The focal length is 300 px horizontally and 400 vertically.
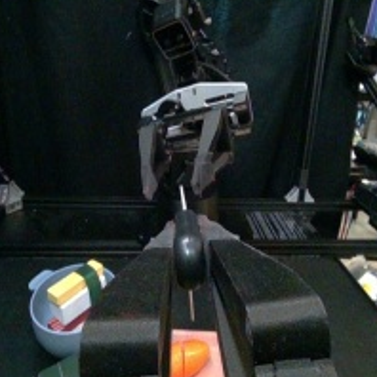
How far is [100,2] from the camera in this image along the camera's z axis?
632 mm

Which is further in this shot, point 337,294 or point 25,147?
point 25,147

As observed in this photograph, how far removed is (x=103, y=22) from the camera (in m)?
0.64

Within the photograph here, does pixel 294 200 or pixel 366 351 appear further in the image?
pixel 294 200

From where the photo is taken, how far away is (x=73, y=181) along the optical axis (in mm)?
715

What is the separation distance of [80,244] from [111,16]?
0.37 metres

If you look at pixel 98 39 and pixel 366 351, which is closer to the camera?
pixel 366 351

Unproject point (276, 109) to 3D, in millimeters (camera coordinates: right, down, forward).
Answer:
(207, -139, 701)

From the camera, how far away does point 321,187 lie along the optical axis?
0.76m

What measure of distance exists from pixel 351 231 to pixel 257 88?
347 mm

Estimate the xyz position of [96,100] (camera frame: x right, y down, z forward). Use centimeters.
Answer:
(-21.2, -15.2, 67.8)

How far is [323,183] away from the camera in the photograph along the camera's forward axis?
754 mm

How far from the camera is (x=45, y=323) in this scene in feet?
1.27

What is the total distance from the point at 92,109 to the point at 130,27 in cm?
16.2

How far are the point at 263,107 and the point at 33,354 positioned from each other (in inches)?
22.91

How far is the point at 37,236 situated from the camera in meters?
0.59

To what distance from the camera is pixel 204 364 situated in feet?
1.24
